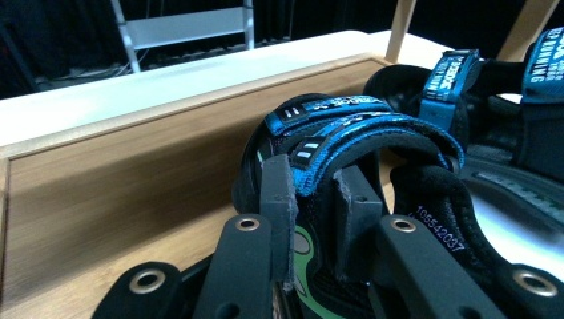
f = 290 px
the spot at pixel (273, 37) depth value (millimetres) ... 2228
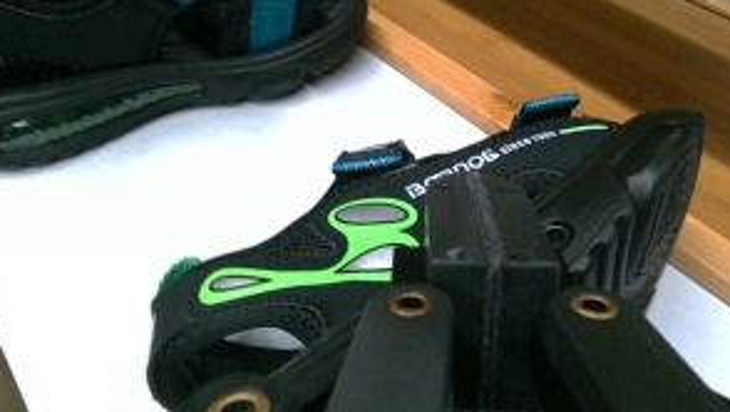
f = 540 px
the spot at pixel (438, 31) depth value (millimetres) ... 300
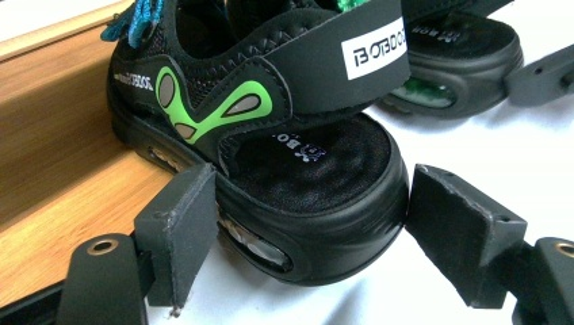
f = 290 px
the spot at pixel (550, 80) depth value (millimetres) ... 132
